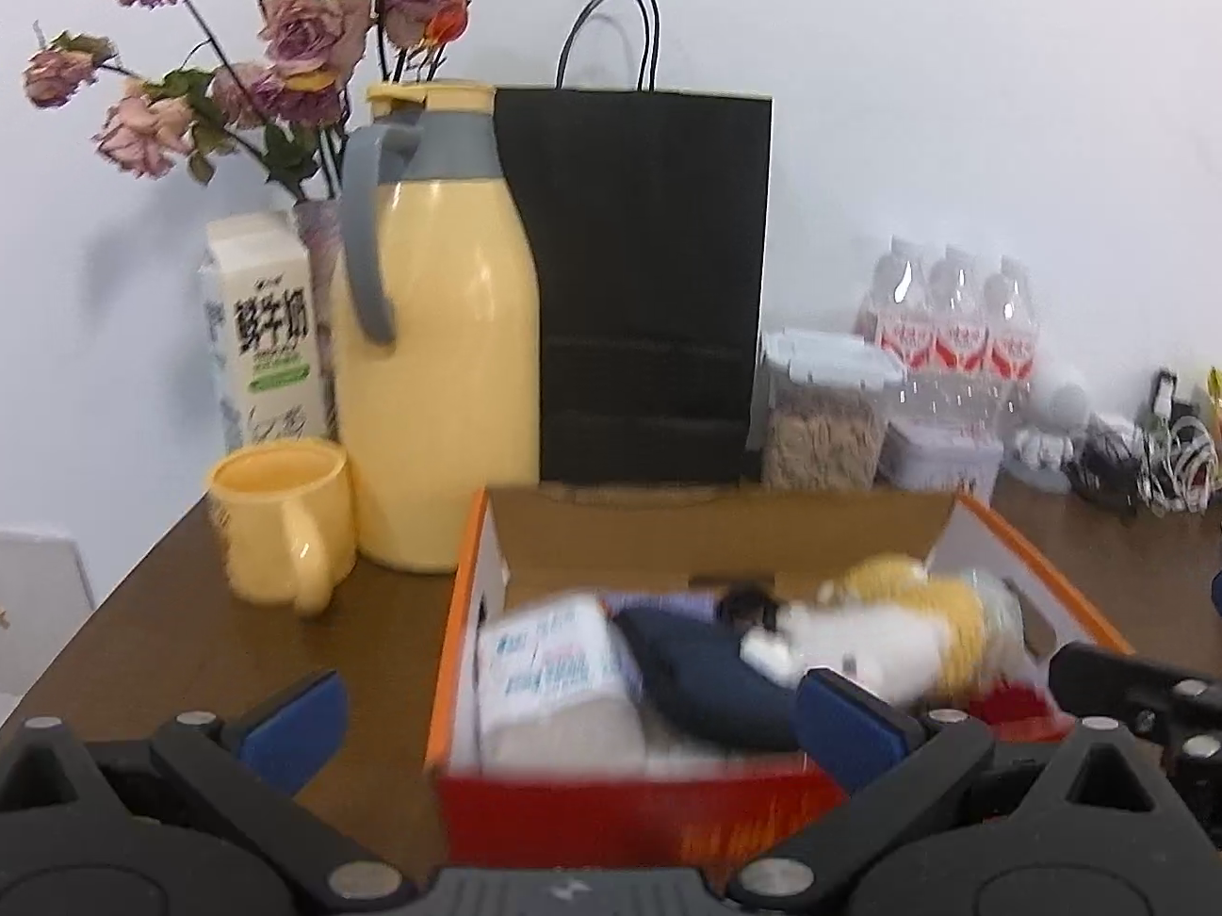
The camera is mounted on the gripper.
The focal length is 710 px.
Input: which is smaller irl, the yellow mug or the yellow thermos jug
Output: The yellow mug
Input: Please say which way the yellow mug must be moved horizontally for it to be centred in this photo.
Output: Right
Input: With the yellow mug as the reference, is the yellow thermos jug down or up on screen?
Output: Up
